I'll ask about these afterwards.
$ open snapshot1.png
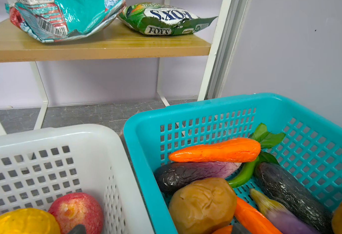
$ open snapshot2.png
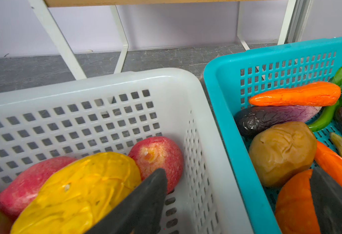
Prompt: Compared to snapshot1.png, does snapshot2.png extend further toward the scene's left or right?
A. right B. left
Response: B

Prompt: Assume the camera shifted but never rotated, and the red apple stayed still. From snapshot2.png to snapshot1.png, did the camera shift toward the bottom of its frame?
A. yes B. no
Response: B

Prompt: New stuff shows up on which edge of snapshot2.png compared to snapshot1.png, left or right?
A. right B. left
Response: B

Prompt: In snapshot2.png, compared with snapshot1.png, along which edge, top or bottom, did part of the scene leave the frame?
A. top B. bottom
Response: A

